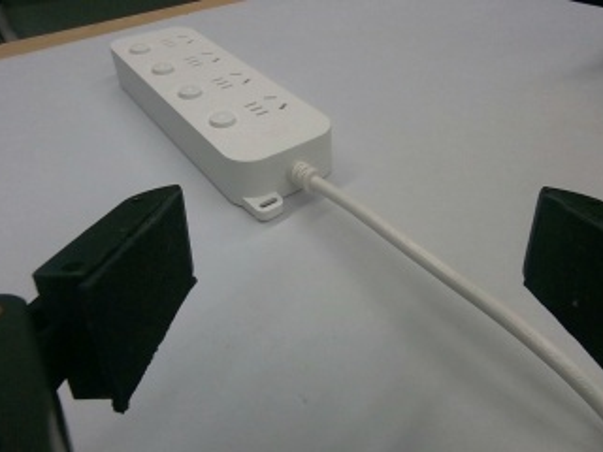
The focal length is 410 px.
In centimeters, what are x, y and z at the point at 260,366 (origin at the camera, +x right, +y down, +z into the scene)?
(-1.6, 5.6, 16.5)

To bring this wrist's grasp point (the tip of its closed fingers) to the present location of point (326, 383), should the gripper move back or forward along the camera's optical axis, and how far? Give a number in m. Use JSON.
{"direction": "forward", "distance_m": 0.048}

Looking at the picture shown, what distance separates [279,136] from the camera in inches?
8.83

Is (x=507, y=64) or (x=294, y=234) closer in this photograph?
(x=294, y=234)

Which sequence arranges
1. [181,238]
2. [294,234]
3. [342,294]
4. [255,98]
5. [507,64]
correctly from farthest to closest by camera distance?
[507,64], [255,98], [294,234], [342,294], [181,238]

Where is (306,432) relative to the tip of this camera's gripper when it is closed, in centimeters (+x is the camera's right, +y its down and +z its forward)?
(-1.6, 7.2, 3.5)

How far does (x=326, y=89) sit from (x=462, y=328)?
23.1 centimetres

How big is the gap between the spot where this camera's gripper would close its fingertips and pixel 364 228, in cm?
10.9

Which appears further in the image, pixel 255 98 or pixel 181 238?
pixel 255 98

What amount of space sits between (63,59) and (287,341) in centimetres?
34.9

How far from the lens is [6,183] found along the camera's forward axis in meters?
0.254

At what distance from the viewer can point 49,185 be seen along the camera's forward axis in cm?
25.1

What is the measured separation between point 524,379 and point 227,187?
0.169 metres

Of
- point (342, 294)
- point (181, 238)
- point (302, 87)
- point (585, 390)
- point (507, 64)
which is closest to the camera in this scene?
point (181, 238)

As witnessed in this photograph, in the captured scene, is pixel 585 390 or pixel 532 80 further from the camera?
pixel 532 80

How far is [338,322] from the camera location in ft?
0.582

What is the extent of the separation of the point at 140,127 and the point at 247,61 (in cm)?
13.0

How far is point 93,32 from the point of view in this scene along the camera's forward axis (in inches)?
18.54

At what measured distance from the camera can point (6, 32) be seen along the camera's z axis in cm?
141.0

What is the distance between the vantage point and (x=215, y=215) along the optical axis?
229mm

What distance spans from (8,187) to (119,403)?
233mm

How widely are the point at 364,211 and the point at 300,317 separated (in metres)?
0.057

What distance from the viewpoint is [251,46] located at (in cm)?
40.1

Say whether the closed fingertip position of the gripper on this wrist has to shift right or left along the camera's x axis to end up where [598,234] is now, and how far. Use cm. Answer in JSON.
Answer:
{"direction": "right", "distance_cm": 3.9}

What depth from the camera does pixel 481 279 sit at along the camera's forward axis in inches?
7.51

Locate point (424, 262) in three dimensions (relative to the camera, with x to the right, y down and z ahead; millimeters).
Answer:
(52, 16, 169)

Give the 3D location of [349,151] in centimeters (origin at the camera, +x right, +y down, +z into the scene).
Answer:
(3.2, -5.0, 27.1)
